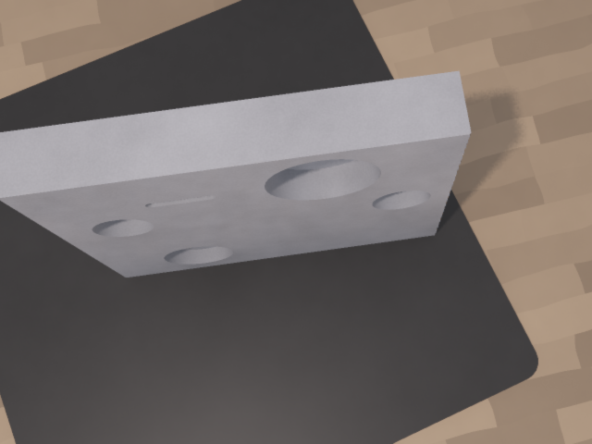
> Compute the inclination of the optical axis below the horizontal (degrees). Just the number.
74
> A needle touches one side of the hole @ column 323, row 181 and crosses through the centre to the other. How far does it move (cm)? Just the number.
5.3
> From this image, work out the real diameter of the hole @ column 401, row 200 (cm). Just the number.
3.1
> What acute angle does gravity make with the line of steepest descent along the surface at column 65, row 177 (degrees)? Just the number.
90
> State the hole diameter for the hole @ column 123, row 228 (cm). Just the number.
2.9
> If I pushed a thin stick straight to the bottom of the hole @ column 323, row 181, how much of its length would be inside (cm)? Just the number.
1.6
